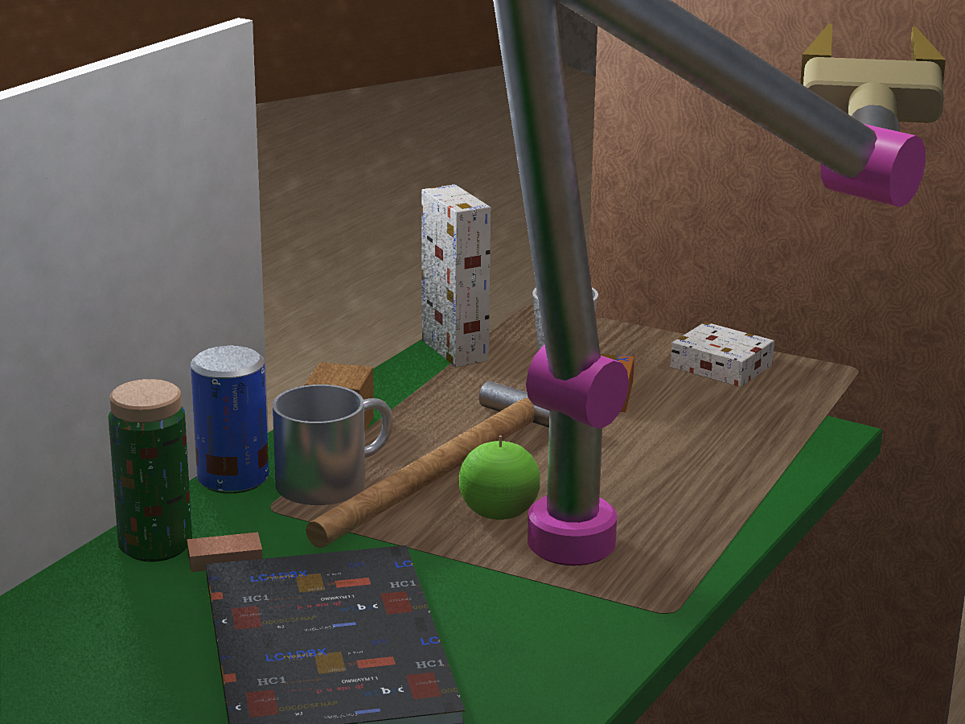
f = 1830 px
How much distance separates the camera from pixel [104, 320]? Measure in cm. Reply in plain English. The camera is 195 centimetres from pixel [104, 320].
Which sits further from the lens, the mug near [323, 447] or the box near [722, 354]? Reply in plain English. The box.
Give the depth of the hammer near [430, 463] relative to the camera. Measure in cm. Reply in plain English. Around 168 centimetres.
